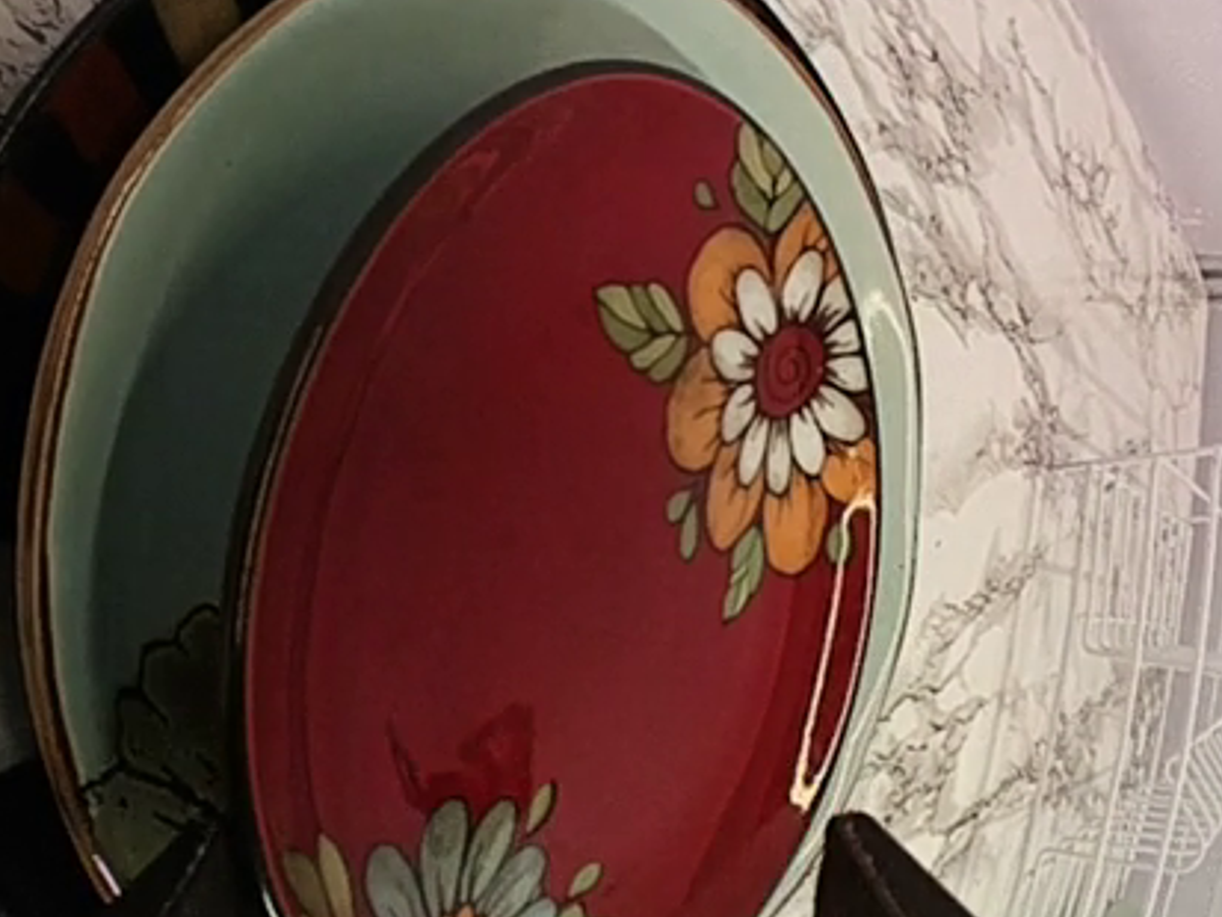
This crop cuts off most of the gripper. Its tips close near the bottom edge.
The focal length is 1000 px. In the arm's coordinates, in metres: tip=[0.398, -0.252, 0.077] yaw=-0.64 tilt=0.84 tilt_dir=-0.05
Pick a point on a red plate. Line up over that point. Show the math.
Red plate: pixel (539, 717)
Going straight down, the gripper lands at: (375, 789)
Gap right in the image ≈ 0.033 m
Gap up in the image ≈ -0.001 m
Image right, in the arm's axes = (cos(yaw), sin(yaw)) = (cos(-0.64), sin(-0.64)) = (0.802, -0.597)
Image up, in the arm's axes = (-sin(yaw), cos(yaw)) = (0.597, 0.802)
Move = gap right * image right + gap up * image up = 0.033 * (0.802, -0.597) + (-0.001) * (0.597, 0.802) = (0.026, -0.021) m
Goal = tip + move = (0.398, -0.252) + (0.026, -0.021) = (0.424, -0.273) m
Length of the move = sqrt(0.026^2 + (-0.021)^2) = 0.033 m
Already lined up (within 0.02 m)? 0.033 >= 0.02, so no
